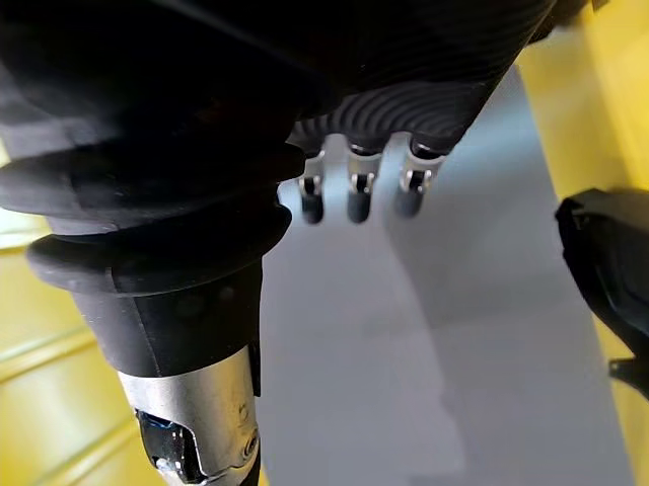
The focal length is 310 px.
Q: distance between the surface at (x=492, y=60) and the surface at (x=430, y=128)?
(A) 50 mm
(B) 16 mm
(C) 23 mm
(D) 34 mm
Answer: D
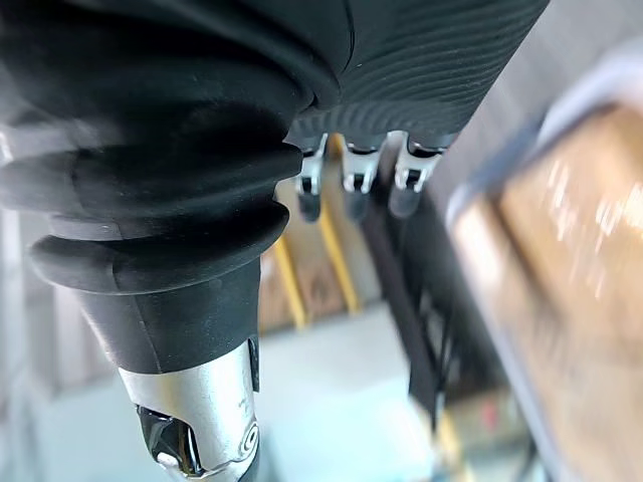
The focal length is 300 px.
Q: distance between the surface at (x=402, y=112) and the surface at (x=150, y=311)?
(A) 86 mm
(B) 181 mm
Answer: A
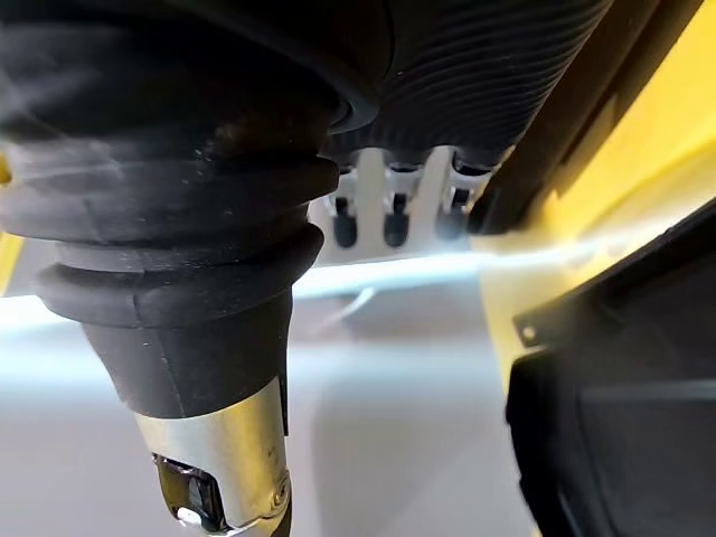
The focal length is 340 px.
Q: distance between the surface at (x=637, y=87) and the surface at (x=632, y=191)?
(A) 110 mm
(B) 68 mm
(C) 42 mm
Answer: C
